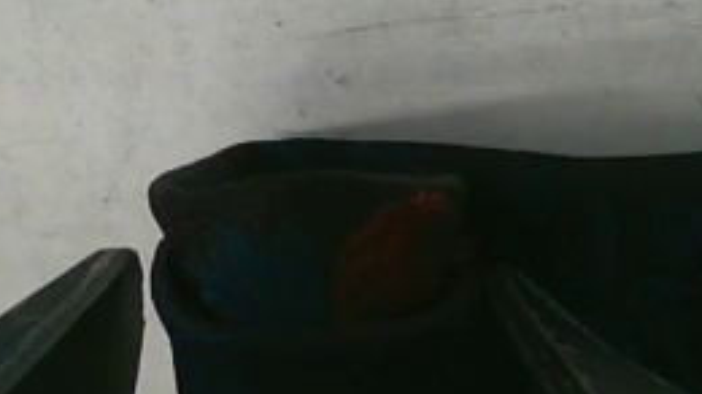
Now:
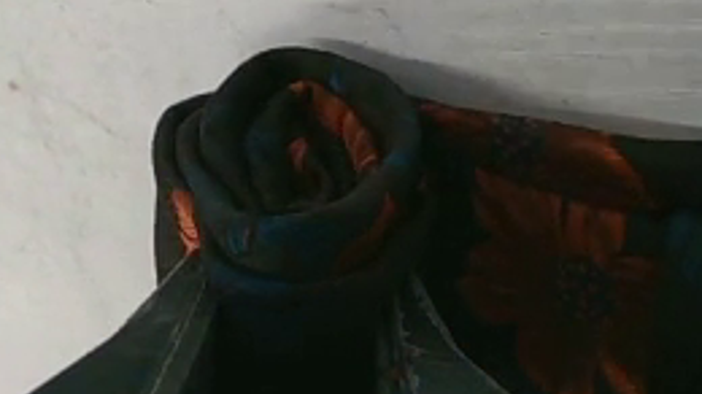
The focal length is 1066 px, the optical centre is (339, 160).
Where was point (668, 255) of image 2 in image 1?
moved
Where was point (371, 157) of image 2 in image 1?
moved
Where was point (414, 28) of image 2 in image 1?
[2, 244]
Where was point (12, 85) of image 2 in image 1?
out of view
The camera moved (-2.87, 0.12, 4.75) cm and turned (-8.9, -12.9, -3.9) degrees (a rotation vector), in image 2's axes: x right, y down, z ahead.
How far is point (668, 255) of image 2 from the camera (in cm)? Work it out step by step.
Match in image 1: it moved, so can't triangulate
Depth ≈ 13.6 cm
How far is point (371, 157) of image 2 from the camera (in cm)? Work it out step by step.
Match in image 1: it moved, so can't triangulate
Depth ≈ 15.0 cm
